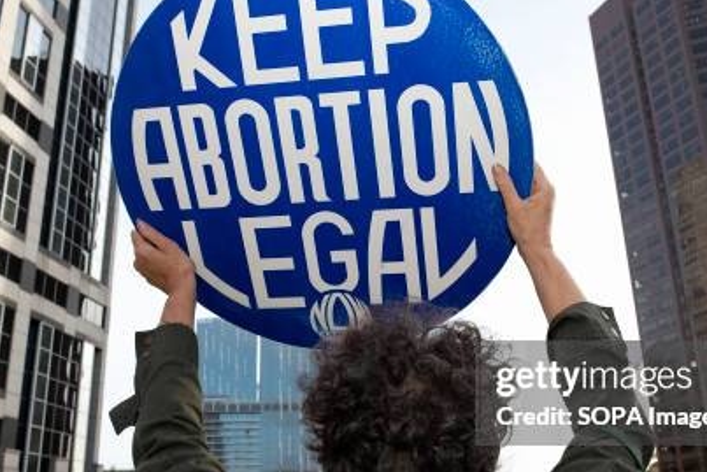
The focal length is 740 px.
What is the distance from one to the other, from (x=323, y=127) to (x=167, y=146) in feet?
1.68

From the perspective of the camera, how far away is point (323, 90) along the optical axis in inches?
92.9

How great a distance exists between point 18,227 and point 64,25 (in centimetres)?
1120

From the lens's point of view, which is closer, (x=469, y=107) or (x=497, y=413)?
(x=497, y=413)

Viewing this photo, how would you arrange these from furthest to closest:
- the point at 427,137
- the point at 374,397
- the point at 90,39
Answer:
1. the point at 90,39
2. the point at 427,137
3. the point at 374,397

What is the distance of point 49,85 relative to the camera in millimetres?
34839

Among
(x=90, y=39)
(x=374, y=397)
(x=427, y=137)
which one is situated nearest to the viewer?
(x=374, y=397)

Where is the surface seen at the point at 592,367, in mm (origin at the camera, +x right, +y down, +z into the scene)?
(453, 250, 1371)

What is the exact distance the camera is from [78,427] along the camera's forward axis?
34438 millimetres

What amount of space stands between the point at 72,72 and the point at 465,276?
38.0m

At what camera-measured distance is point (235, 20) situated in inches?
96.0

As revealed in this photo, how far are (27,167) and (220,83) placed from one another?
33131 mm

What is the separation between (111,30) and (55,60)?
7.44 metres

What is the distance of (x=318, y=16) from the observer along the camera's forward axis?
240 centimetres

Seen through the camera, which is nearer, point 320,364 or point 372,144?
point 320,364

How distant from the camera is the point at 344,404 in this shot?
1249mm

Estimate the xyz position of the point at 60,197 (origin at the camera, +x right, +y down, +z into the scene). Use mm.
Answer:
(-13575, -1764, 34784)

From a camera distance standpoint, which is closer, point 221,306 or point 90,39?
point 221,306

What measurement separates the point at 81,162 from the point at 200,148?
3729cm

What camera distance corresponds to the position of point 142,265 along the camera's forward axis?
2.13 m

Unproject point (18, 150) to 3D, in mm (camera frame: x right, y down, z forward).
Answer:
(-14092, -3592, 31733)

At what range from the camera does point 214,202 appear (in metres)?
2.37

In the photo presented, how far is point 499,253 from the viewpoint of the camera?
7.53 ft
